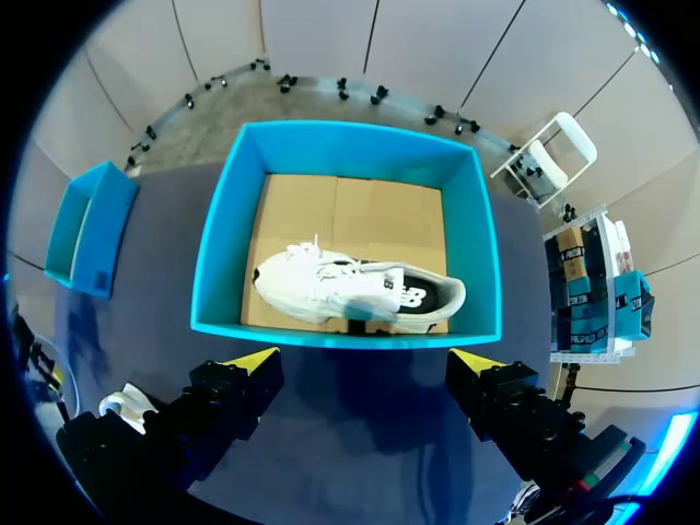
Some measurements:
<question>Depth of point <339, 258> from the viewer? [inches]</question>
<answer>11.6 inches.</answer>
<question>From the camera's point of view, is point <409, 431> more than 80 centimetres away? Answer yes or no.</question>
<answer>No.</answer>
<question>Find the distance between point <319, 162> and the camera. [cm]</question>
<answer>37.4 centimetres.</answer>
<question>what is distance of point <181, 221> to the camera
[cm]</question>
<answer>35.8 centimetres.</answer>
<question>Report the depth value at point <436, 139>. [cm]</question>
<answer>30.7 centimetres.</answer>
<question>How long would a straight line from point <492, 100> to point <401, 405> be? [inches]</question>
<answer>79.2 inches.</answer>
